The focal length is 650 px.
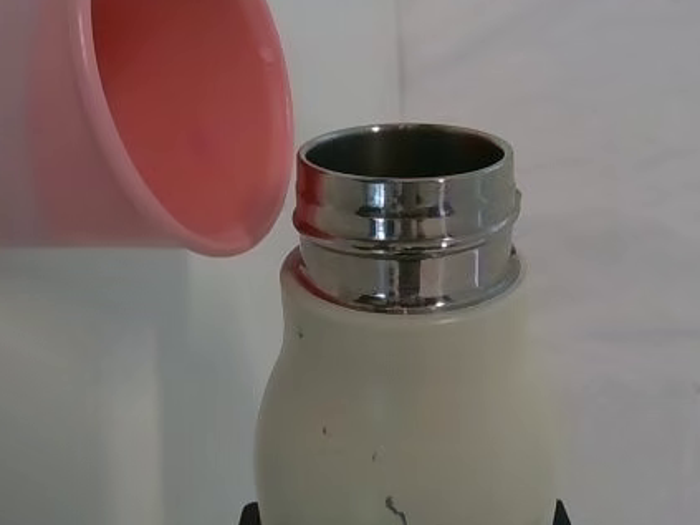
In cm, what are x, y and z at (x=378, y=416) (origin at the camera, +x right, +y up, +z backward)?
(0.5, -2.9, -11.9)

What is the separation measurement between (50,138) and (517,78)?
47.4 centimetres

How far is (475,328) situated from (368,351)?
0.065 feet

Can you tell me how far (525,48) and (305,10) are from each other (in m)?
0.213

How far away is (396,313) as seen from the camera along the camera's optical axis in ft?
0.376

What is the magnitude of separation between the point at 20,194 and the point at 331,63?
13.11 inches

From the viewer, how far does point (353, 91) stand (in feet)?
1.521

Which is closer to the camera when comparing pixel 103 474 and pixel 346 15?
pixel 103 474

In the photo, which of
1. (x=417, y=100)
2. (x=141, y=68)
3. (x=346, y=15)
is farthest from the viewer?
(x=417, y=100)

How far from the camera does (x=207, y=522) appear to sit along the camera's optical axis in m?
0.253

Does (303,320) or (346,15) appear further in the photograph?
(346,15)

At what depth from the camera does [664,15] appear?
1.596 feet

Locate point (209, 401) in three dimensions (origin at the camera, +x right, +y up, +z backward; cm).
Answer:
(-5.7, -5.7, -26.4)

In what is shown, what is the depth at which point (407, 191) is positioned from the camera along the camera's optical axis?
111mm

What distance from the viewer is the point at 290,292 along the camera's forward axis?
125 mm

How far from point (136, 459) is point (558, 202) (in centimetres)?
38.7

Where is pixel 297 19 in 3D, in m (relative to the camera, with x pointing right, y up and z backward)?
(-0.030, 0.140, -0.387)

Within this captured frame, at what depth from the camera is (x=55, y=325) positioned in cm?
19.7

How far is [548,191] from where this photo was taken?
1.673ft

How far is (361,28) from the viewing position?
0.491 meters

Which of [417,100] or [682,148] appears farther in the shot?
[417,100]

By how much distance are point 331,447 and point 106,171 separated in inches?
2.50

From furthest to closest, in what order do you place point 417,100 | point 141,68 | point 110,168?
point 417,100, point 141,68, point 110,168
